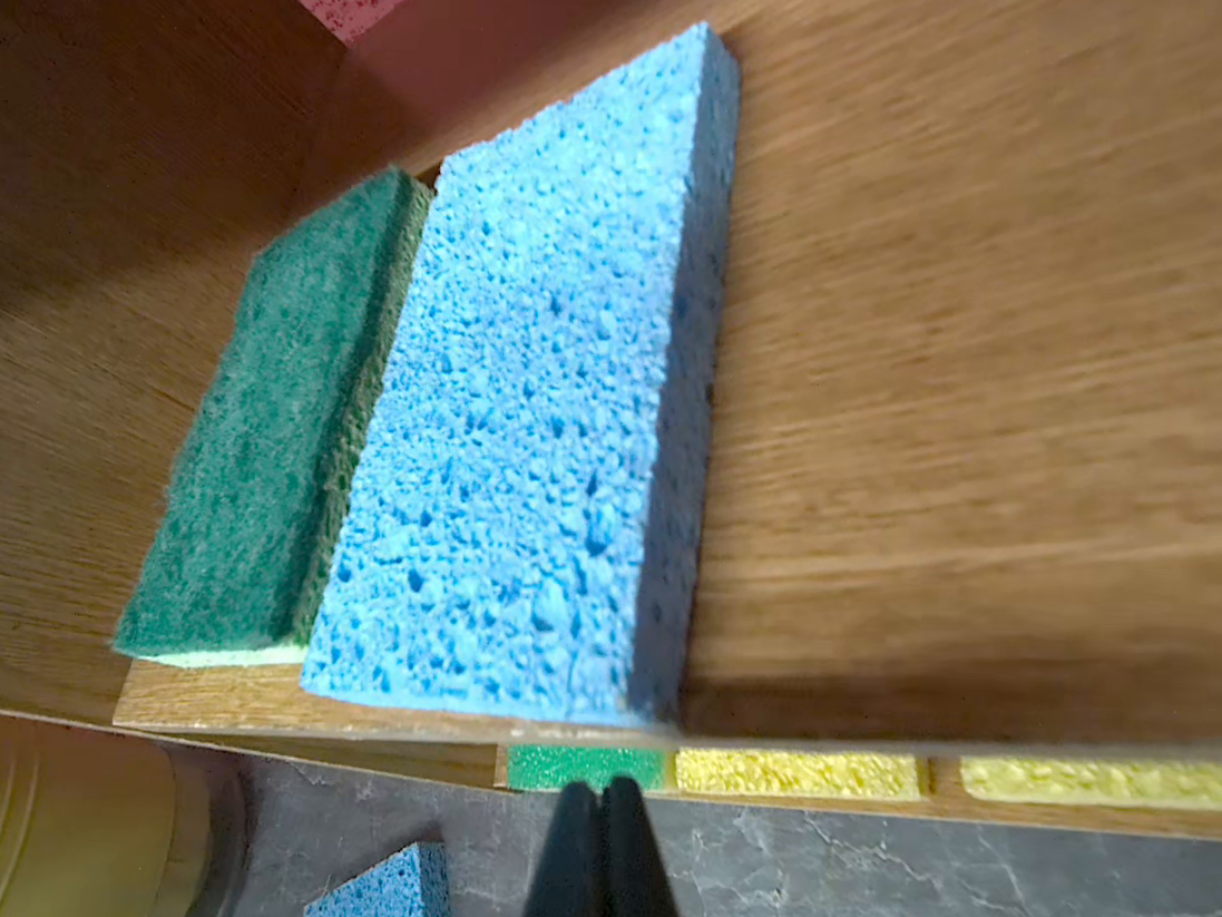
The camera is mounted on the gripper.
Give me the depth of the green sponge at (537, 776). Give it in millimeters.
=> 276 mm
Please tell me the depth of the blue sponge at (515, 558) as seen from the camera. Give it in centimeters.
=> 11.7 cm
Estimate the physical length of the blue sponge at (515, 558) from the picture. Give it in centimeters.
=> 11.4 cm
